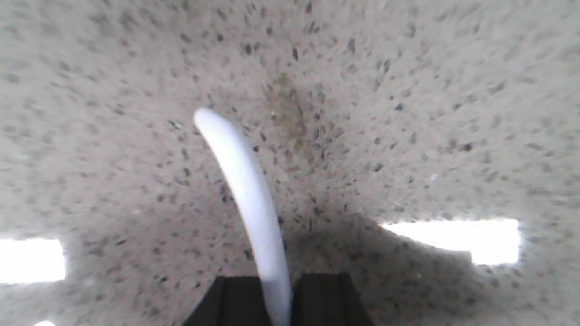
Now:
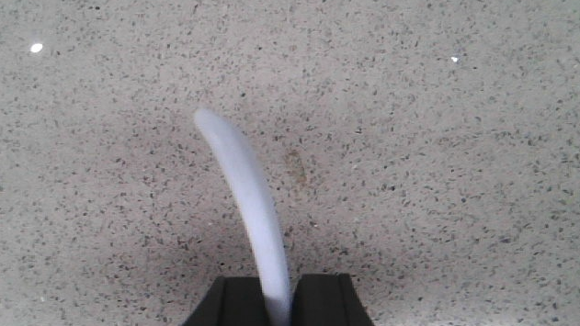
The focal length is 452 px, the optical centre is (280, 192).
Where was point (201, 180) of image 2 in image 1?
[119, 129]
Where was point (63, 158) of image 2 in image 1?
out of view
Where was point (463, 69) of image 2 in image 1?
out of view
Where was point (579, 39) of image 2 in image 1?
out of view
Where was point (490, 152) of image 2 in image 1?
out of view
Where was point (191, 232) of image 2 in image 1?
[109, 221]
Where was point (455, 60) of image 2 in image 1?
out of view
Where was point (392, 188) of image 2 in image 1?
[462, 143]
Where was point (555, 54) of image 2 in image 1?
out of view
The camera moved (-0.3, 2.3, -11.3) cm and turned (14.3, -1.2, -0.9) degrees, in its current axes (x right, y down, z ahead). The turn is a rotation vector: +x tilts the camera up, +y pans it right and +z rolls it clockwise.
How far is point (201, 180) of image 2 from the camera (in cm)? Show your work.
Same point in image 1: (119, 129)
Lens distortion: small
With the camera's turn undone = (119, 129) rotated by (-14.3, 1.2, 0.9) degrees = (130, 240)
Disparity in x = 130 - 201 = -71 px
Pixels from centre = 130 - 280 = -150 px
Depth = (focal length × move right - pixels from centre × move ahead) / disparity = (452 × (-0.3) - (-150) × (-11.3)) / (-71) = (-135.6 - 1695) / (-71) = -1830.6 / (-71) = 25.8 cm
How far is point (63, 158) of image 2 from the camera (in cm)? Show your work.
Same point in image 1: out of view, so can't triangulate
Depth by eye ≈ 27.2 cm
